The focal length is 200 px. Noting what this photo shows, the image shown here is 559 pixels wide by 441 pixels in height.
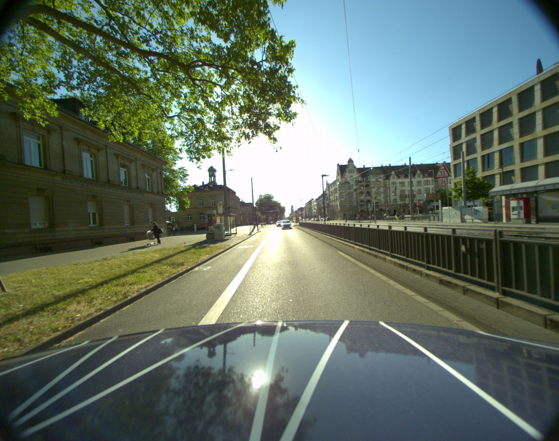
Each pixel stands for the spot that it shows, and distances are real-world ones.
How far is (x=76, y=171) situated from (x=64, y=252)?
237 inches

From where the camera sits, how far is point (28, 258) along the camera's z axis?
10.9 metres

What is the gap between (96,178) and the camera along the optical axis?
1629 centimetres

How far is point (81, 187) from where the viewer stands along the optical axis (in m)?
14.8

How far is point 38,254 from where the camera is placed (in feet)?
39.2

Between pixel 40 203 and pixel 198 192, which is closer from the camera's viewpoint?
pixel 40 203

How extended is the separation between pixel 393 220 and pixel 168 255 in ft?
113

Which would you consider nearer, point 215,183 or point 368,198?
point 215,183

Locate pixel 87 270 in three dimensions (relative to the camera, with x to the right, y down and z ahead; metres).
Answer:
(-7.16, 1.80, 7.29)

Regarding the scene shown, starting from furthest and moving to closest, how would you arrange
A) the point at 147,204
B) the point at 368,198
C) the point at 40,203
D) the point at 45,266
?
the point at 368,198 > the point at 147,204 > the point at 40,203 > the point at 45,266

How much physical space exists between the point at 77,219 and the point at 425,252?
817 inches

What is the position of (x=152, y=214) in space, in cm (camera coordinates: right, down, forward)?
(-1508, -97, 2318)

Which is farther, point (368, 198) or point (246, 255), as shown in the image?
point (368, 198)

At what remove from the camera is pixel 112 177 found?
58.0ft

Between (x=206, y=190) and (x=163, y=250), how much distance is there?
4358cm

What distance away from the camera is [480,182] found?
94.8 ft

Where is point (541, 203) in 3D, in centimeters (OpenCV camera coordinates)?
(1812, -136, 1365)

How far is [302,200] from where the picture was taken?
1283 inches

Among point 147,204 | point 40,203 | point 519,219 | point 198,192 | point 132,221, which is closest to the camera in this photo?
point 40,203

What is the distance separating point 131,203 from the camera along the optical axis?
19.7 metres

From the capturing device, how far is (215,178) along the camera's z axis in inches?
2456

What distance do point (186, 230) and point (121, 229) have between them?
25.4m

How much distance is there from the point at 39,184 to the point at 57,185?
1.01 m
